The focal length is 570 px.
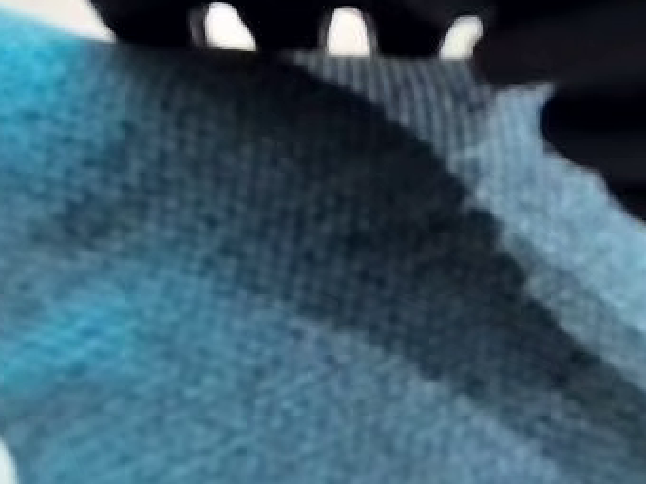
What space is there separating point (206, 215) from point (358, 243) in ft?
0.081

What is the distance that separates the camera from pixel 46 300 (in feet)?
0.312

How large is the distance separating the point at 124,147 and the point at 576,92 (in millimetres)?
66

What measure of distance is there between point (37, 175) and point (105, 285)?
0.019m

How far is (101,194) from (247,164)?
23mm

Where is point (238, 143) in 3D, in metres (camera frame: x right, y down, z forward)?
(-0.013, -0.015, 0.094)

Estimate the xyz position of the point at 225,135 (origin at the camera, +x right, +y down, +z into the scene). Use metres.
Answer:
(-0.015, -0.017, 0.094)

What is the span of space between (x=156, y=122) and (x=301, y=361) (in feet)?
0.142

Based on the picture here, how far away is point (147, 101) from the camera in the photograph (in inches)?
3.65

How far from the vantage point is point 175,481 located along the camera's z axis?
90 mm

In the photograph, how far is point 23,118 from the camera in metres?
0.092

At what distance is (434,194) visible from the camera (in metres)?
0.098

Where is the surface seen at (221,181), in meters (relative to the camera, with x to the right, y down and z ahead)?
(-0.016, -0.009, 0.094)

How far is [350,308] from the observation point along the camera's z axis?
93 millimetres

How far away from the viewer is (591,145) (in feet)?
0.201

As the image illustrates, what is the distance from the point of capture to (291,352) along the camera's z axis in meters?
0.092

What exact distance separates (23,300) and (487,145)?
0.265 ft

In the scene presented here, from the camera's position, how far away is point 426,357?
0.092 meters
